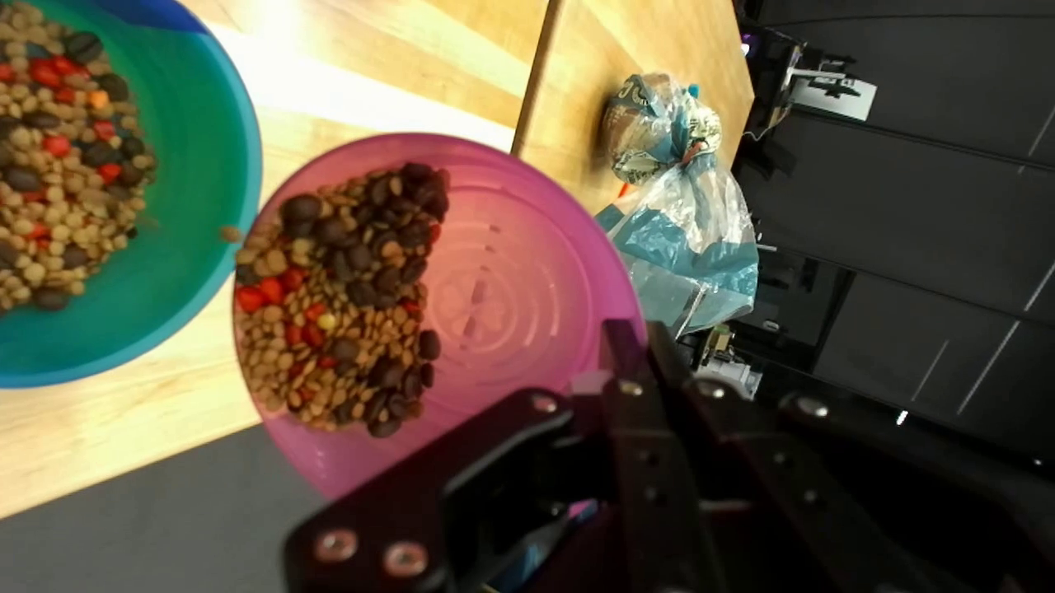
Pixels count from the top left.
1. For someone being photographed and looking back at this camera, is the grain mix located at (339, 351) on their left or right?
right
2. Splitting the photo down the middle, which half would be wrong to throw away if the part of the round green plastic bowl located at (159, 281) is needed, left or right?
left
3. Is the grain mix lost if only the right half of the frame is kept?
yes
